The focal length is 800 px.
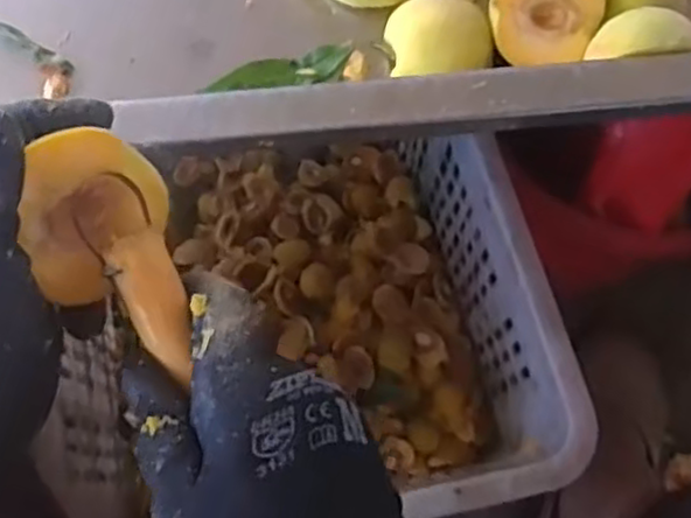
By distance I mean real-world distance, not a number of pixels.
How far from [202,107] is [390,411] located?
39.2 centimetres

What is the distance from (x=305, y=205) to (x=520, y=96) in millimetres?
410

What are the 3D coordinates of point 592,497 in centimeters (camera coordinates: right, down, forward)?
(17.9, 17.2, 64.6)

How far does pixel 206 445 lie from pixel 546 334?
1.017ft

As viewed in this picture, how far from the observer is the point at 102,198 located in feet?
0.949

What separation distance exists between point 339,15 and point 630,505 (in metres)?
0.405

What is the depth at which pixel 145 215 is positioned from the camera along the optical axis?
0.963 feet

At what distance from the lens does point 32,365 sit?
0.269 m

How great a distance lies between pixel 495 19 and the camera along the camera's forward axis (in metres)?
0.417

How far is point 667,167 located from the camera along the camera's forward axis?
530 mm

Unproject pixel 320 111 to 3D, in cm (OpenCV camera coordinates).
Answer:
(-1.3, -7.2, 37.9)

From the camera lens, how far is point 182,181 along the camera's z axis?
807 millimetres

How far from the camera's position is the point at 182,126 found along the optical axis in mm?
373

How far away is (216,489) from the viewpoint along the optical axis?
26.3 cm

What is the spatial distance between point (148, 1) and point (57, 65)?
66 millimetres

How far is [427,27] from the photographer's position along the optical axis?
0.411 m

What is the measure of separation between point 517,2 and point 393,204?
360mm

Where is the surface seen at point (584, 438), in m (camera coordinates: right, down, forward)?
(0.138, 0.102, 0.510)
